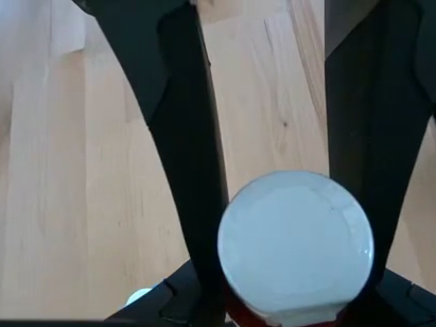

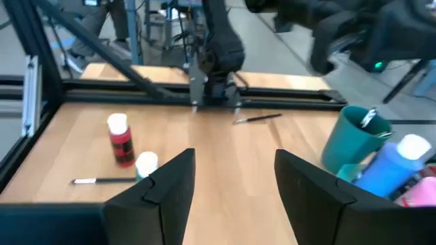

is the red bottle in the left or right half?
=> left
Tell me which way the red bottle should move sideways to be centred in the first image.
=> left
